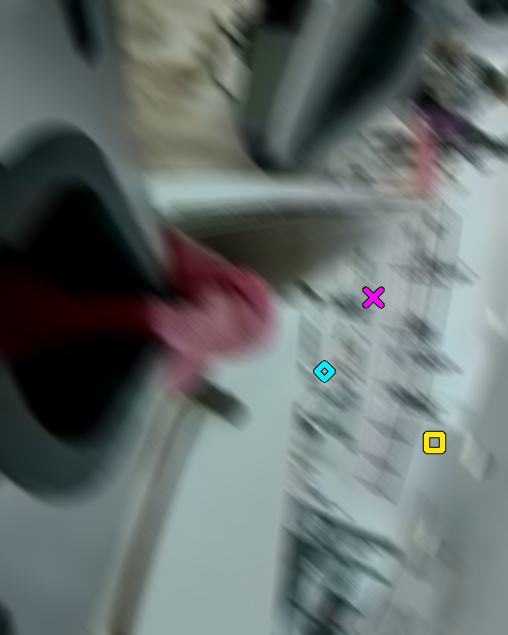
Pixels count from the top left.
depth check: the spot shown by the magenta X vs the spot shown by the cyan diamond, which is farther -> the spot shown by the cyan diamond
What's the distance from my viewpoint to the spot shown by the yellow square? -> 5.49 meters
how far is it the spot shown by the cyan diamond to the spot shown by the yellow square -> 3.32 meters
